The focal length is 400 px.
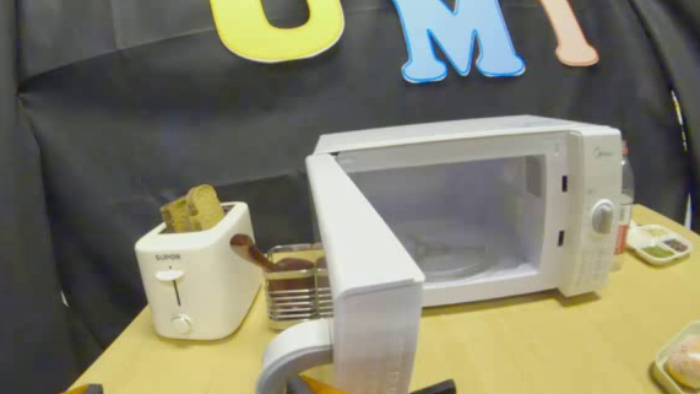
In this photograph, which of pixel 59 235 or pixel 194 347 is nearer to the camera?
pixel 194 347

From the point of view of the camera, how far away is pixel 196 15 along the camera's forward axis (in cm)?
77.5

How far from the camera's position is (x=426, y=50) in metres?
0.91

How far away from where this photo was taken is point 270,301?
554 millimetres

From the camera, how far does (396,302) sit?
0.14m

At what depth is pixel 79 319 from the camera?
79.7 cm

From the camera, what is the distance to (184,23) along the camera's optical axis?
2.521ft

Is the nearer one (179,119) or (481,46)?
(179,119)

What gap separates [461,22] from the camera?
2.990 ft

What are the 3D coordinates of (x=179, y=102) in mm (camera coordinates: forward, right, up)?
(788, -364, 246)

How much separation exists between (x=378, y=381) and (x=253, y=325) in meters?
0.47

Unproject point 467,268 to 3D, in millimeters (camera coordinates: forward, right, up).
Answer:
(613, 199, -122)

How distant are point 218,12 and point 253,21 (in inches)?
3.29

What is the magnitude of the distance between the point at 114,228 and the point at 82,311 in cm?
30.0

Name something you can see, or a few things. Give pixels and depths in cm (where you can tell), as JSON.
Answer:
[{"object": "bun", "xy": [692, 361]}, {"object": "small wire rack", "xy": [294, 284]}, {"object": "white microwave", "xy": [473, 194]}, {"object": "white toaster", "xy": [196, 271], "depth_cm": 47.9}]

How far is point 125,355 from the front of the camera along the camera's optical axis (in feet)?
1.49

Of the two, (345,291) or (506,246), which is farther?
(506,246)

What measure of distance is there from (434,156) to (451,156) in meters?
0.02
